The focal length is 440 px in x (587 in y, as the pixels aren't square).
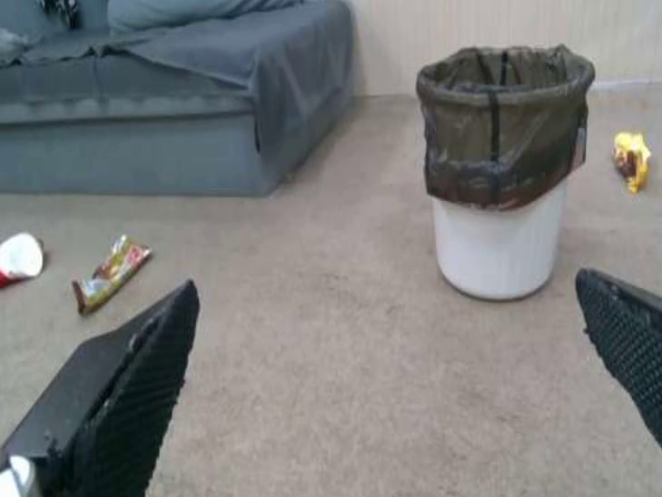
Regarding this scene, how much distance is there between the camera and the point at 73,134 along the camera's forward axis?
135.2cm

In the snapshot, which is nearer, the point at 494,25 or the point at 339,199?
the point at 339,199

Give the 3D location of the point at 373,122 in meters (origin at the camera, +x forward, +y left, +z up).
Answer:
(1.580, -0.149, 0.330)

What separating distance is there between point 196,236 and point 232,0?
0.80m

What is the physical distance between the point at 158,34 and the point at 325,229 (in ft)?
2.58

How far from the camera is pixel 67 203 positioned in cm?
138.7

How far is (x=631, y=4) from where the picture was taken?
4.749 ft

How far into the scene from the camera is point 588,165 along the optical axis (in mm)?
1065

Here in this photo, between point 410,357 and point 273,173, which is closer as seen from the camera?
point 410,357

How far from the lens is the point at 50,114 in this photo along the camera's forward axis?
133.1cm

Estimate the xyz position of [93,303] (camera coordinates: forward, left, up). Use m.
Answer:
(0.864, 0.453, -0.081)

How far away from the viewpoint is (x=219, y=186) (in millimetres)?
1248

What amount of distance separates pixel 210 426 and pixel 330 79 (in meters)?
1.01

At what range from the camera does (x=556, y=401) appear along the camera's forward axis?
56.1 centimetres

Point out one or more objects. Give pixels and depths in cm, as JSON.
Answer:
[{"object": "bin", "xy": [501, 170], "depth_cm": 64.3}]

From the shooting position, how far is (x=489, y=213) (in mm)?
687

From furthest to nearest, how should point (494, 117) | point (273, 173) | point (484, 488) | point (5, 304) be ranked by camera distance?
point (273, 173), point (5, 304), point (494, 117), point (484, 488)

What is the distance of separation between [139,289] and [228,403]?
38.9 centimetres
